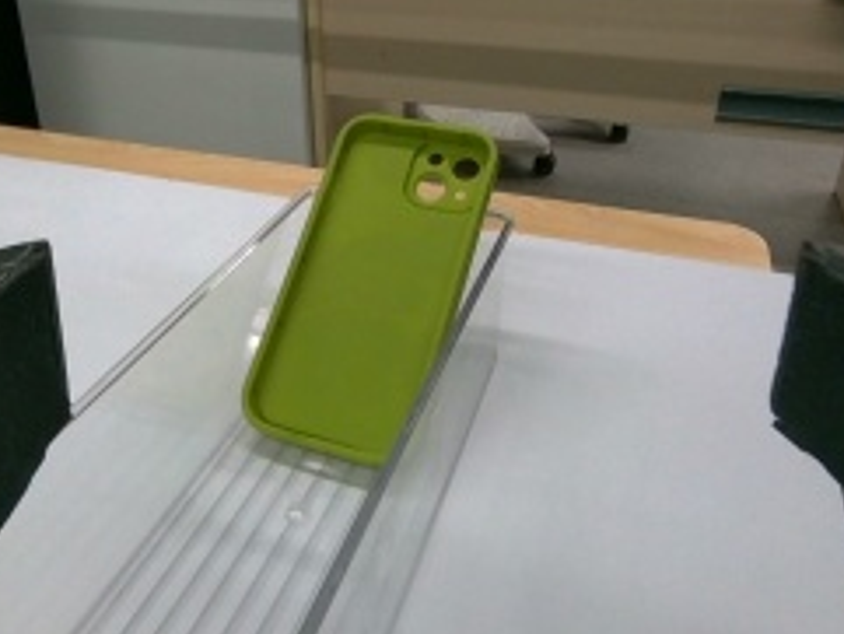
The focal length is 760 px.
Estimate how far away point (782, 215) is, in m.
1.808
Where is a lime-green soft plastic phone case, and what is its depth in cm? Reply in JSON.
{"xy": [379, 271], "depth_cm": 32.9}
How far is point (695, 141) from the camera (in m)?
2.201
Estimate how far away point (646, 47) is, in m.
1.370
